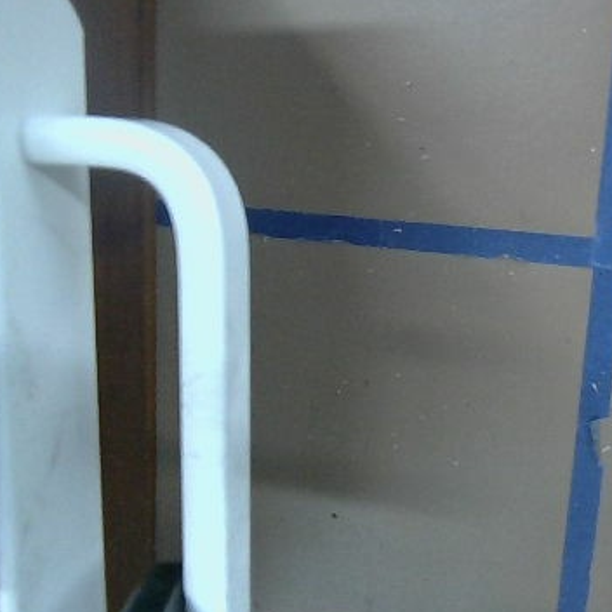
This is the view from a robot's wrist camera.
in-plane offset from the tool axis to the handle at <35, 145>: 72 mm to the left, then 82 mm up
